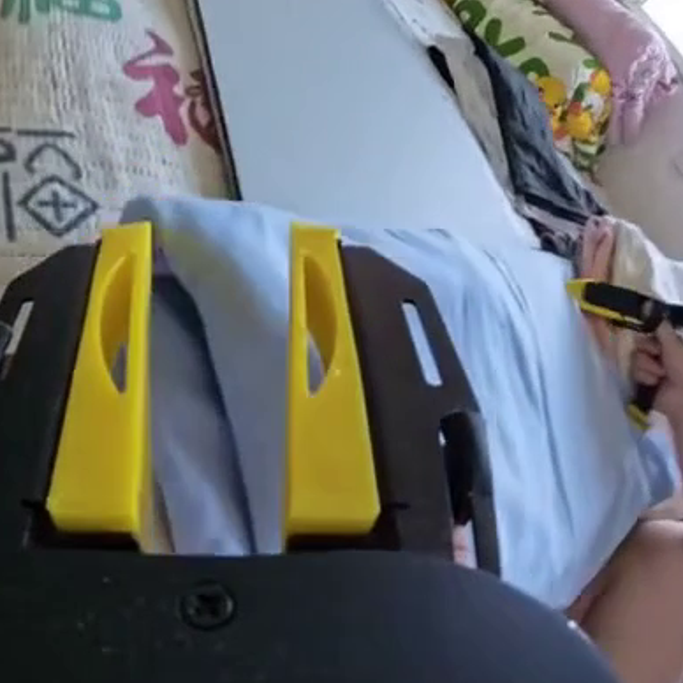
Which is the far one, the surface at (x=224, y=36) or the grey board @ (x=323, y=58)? The grey board @ (x=323, y=58)
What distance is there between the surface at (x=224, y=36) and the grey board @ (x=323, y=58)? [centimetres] 13.5 cm
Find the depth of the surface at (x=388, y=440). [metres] 0.080 m
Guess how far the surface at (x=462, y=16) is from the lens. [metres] 1.408 m
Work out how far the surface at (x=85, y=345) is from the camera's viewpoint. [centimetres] 8.0 cm
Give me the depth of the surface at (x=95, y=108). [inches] 9.1 in
